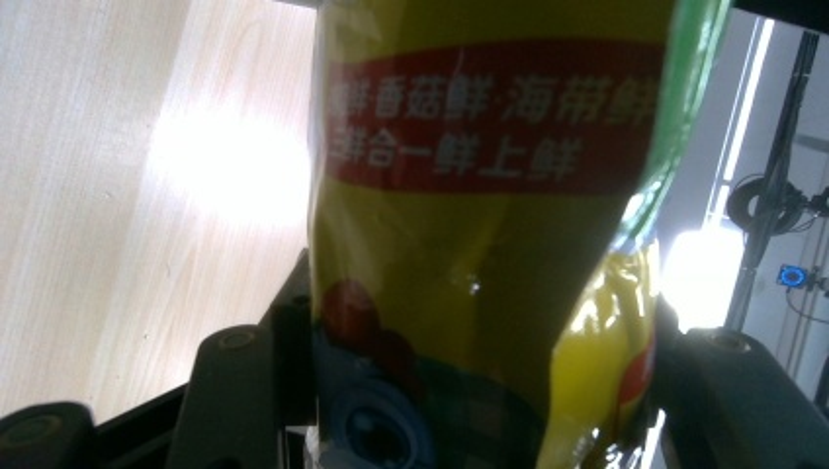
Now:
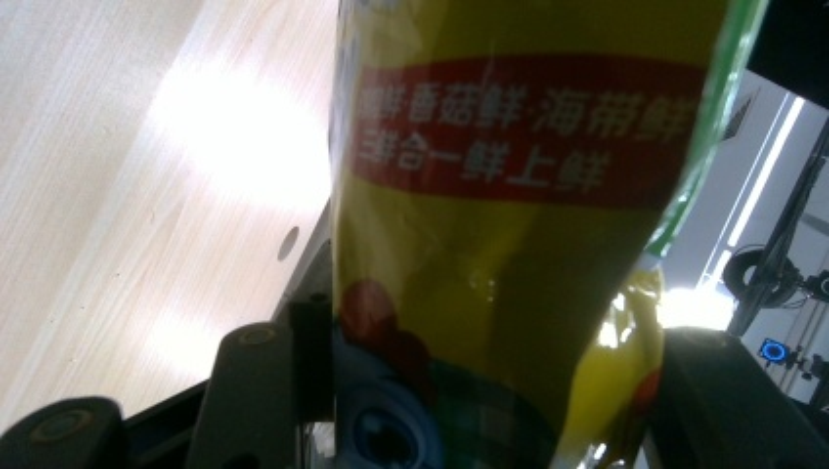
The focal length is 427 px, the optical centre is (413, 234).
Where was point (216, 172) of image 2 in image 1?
[220, 212]
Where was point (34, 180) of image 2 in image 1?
[47, 262]
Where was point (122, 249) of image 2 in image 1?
[145, 310]
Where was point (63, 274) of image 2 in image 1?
[93, 349]
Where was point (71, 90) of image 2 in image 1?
[66, 162]
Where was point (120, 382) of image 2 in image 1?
hidden
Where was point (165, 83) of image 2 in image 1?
[156, 133]
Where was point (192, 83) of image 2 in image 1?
[182, 127]
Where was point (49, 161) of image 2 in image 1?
[58, 238]
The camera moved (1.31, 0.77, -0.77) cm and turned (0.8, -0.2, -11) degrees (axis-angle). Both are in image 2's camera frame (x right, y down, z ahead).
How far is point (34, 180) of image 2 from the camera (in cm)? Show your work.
Match in image 1: (47, 262)
Lens distortion: small
Corrected for the turn = (47, 262) rotated by (-0.8, 0.2, 11) degrees = (50, 198)
Parallax in y = 198 - 180 = 18 px
Pixels from centre = 198 - 234 = -36 px
Depth = (focal length * move down - pixels from centre * move ahead) / parallax = (427 * 0.77 - (-36) * (-0.77)) / 18 = (328.79 - 27.72) / 18 = 301.07 / 18 = 16.7 cm
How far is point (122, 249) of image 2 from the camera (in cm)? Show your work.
Match in image 1: (145, 310)
Lens distortion: small
Corrected for the turn = (145, 310) rotated by (-0.8, 0.2, 11) degrees = (136, 264)
Parallax in y = 264 - 249 = 15 px
Pixels from centre = 264 - 234 = 30 px
Depth = (focal length * move down - pixels from centre * move ahead) / parallax = (427 * 0.77 - 30 * (-0.77)) / 15 = (328.79 - (-23.1)) / 15 = 351.89 / 15 = 23.5 cm
